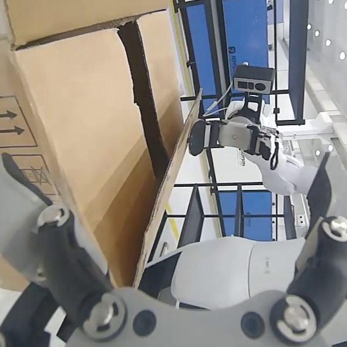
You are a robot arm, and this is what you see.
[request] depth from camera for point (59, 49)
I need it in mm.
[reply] 153 mm from the camera.
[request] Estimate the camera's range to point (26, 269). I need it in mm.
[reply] Close to 86 mm.
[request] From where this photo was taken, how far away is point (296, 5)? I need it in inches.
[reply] Approximately 36 in.
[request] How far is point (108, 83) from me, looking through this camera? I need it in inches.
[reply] Looks like 8 in.
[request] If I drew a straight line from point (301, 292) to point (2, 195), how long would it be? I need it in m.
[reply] 0.09 m
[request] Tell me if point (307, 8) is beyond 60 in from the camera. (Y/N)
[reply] N
